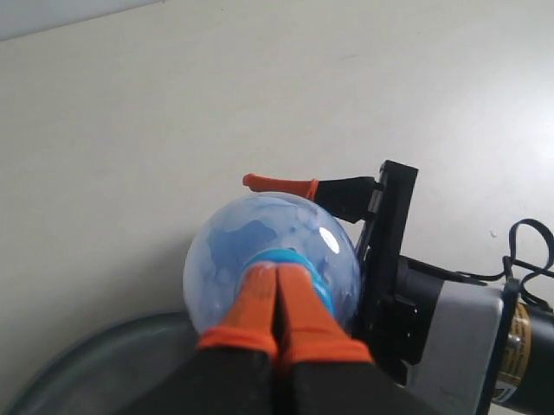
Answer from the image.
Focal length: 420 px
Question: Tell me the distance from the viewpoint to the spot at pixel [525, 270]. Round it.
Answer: 17 inches.

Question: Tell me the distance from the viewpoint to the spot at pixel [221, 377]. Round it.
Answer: 3 inches.

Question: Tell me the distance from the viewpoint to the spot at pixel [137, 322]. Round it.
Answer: 12 inches.

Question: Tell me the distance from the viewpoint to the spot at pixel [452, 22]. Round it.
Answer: 20 inches.

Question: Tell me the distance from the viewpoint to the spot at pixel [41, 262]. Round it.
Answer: 12 inches.

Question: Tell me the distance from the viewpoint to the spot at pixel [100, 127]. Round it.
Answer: 14 inches.

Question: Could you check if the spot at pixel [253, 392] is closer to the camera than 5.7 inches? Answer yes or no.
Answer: Yes.

